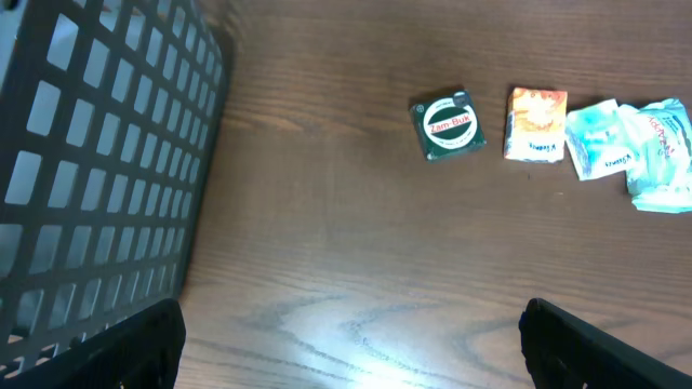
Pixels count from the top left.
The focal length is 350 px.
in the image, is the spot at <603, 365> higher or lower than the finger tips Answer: lower
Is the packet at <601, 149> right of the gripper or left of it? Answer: right
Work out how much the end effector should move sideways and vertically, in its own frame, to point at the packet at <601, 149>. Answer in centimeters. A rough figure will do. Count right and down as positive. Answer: [26, 4]
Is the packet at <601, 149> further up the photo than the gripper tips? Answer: yes
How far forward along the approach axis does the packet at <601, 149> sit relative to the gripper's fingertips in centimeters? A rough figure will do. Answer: 26
